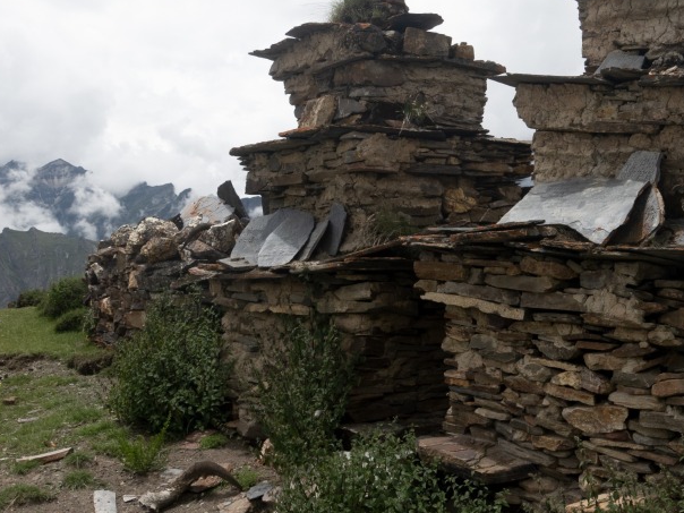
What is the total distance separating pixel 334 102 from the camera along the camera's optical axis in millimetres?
10372

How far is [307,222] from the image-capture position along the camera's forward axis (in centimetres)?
1046

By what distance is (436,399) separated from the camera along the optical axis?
9.53 metres

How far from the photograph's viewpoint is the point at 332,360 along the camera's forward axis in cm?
865

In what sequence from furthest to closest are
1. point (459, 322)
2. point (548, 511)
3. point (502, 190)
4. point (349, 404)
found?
point (502, 190) → point (349, 404) → point (459, 322) → point (548, 511)

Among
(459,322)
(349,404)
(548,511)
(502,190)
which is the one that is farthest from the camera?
(502,190)

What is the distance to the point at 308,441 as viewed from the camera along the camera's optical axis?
26.9 feet

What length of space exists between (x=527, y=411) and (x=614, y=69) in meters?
3.38

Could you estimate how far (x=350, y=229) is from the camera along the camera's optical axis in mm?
9765

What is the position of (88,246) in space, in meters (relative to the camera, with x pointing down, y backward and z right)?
(-1.08, -66.63, -22.15)

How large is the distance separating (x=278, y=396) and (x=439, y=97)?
4914mm

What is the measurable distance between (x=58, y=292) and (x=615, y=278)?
17.3 m

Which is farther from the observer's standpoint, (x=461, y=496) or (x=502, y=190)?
(x=502, y=190)

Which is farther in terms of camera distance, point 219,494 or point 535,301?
point 219,494

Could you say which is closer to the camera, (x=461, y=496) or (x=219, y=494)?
(x=461, y=496)

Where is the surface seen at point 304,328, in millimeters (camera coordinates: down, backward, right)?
(887, -9060, -432)

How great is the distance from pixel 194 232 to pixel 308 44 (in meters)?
4.79

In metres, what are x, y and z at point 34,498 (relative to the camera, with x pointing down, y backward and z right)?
(2.68, -8.61, -3.38)

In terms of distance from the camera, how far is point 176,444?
403 inches

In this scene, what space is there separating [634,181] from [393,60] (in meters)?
4.73

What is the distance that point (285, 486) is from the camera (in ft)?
23.0

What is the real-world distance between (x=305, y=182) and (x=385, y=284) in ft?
9.12

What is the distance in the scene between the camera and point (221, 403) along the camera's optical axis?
34.7ft
